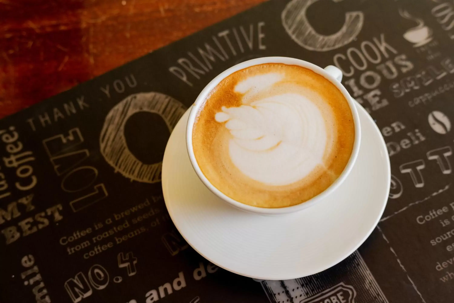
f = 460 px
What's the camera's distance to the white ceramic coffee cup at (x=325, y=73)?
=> It's about 29.1 centimeters away.
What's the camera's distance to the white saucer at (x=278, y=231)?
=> It's about 29.3 centimeters away.
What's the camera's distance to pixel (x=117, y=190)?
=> It's about 33.8 centimeters away.
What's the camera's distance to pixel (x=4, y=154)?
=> It's about 35.0 centimeters away.
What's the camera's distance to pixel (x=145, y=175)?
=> It's about 34.2 centimeters away.
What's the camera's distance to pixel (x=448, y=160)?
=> It's about 33.3 centimeters away.
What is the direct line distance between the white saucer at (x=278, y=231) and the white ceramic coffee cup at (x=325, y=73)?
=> 10.4 centimeters or so.
